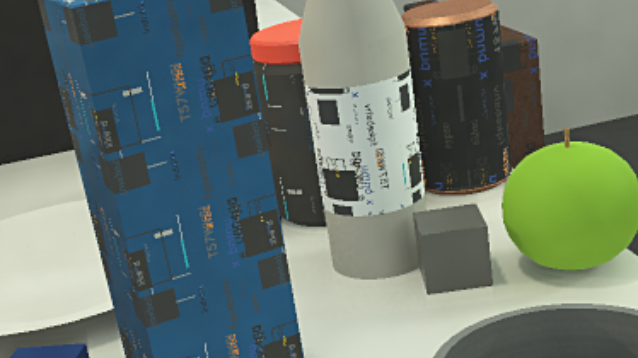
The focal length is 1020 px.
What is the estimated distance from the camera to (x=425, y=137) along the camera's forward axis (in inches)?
27.64

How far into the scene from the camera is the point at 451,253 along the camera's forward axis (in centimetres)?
56.1

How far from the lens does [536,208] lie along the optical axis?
21.43 inches

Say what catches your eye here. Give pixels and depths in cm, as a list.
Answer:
- bottle (357, 86): 56.2 cm
- box (179, 184): 44.1 cm
- cube (452, 249): 56.0 cm

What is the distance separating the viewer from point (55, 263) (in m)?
0.69

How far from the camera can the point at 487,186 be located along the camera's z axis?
704 millimetres
